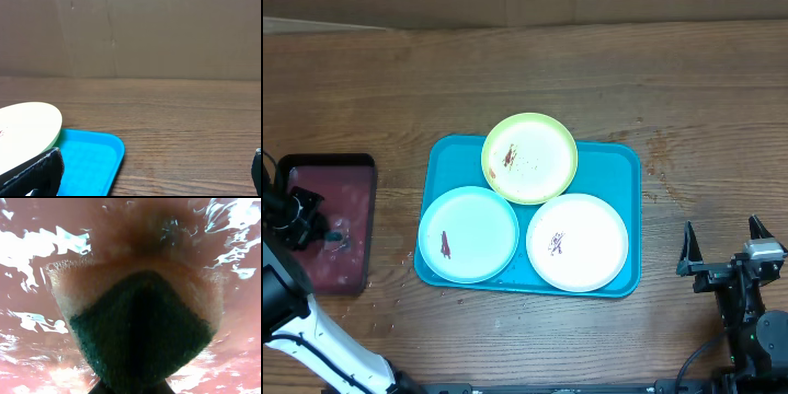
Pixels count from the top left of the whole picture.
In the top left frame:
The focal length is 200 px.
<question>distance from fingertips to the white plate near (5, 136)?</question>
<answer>approx 39.9 cm</answer>
